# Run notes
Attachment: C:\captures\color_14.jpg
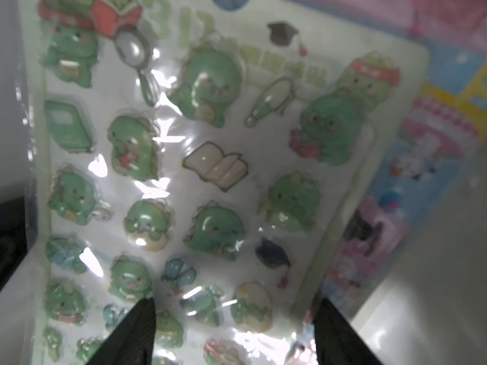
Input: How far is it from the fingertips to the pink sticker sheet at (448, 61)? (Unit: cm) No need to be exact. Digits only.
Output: 9
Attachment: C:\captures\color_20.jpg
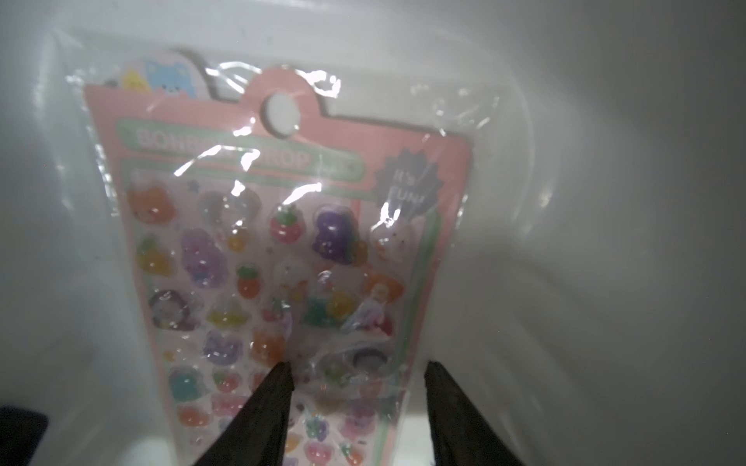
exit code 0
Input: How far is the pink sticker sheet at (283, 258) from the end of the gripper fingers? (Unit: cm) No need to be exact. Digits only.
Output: 5
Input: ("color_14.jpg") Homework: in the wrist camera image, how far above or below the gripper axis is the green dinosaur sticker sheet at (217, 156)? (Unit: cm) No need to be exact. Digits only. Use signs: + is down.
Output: -5
